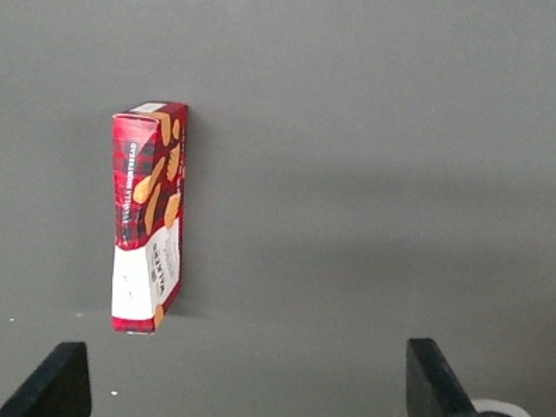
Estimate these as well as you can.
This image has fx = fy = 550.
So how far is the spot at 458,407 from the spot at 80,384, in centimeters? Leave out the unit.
9.0
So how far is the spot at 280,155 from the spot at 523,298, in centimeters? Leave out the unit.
30.3
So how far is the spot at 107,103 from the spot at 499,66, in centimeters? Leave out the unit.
37.8
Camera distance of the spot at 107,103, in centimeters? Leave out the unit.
52.6
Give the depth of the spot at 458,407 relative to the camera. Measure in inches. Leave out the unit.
4.3
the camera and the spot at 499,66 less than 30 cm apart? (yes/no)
no
